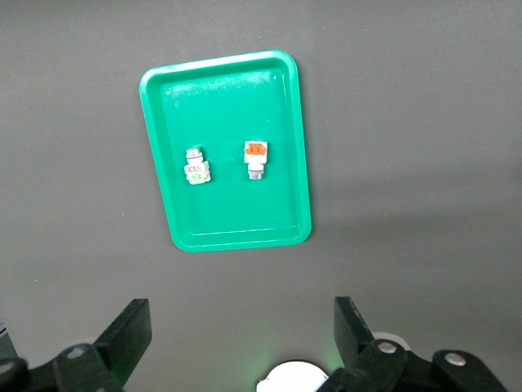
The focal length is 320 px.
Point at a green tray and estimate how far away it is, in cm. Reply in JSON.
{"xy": [210, 105], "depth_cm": 54.8}
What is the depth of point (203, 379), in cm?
73.8
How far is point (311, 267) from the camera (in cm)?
62.4
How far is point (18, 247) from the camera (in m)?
0.675
